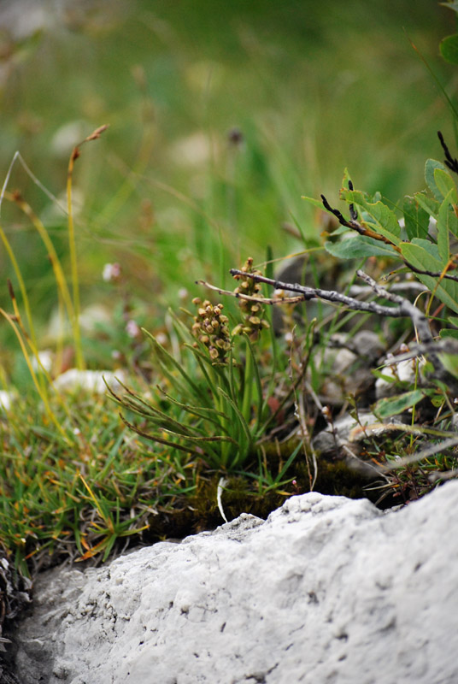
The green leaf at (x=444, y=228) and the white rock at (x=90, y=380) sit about 0.251 m from each other.
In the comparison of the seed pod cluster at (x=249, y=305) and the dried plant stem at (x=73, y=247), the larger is the dried plant stem.
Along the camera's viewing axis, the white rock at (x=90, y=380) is 0.454 m out.
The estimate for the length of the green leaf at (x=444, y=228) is 0.036 m.
